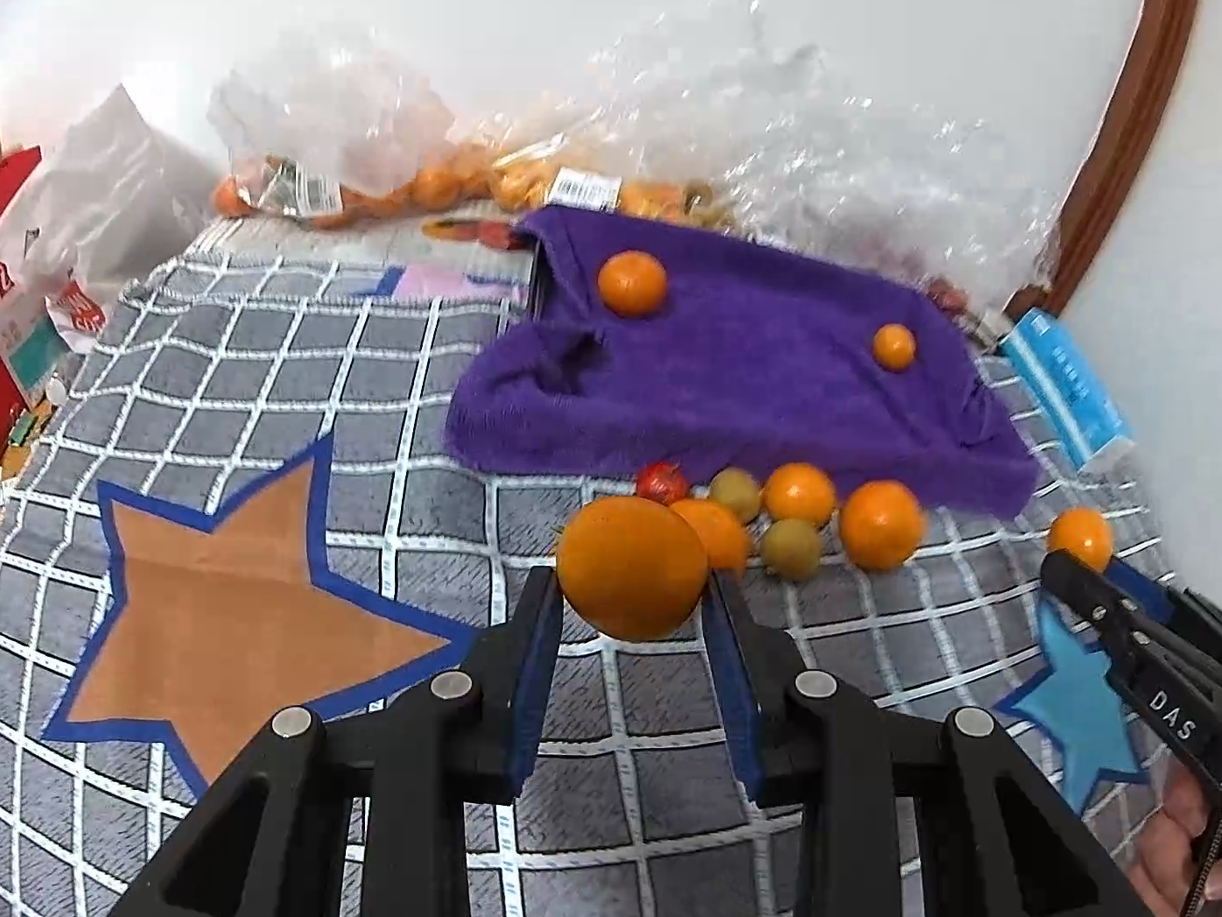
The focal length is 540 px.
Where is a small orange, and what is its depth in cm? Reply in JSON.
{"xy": [632, 282], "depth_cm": 30.8}
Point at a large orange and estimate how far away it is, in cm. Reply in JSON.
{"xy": [632, 567], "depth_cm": 10.4}
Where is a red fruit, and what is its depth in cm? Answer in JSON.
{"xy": [662, 484], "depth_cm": 22.5}
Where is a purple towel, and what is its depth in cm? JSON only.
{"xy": [754, 370], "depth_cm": 32.0}
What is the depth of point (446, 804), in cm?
5.2
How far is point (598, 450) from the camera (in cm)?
22.9
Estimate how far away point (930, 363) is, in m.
0.37
